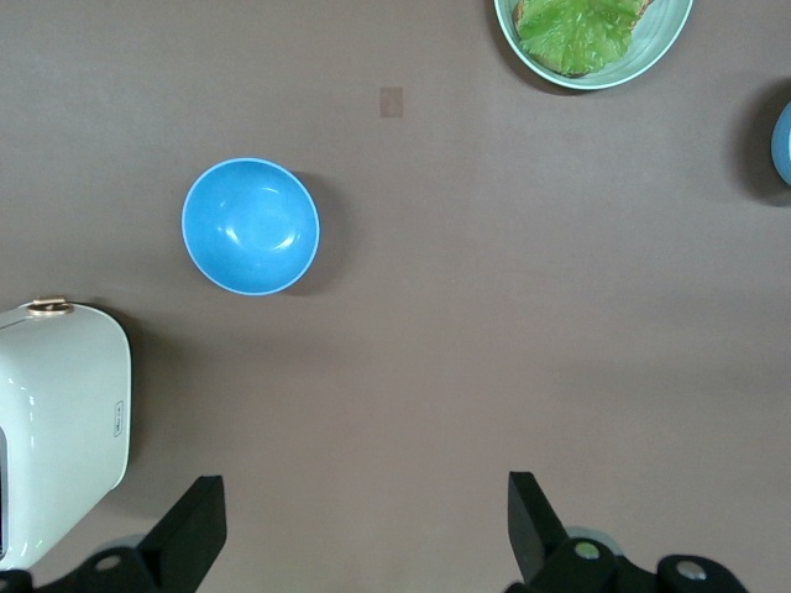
Q: To put the sky-blue bowl located at (249, 215) dead centre, is aiming the camera a bit more to the right the correct fix?
A: No.
Q: Suppose you stand behind the camera facing the same way. Which shoulder, left or right, is the pale mint-green bowl located at (660, 25) farther from?
A: Left.
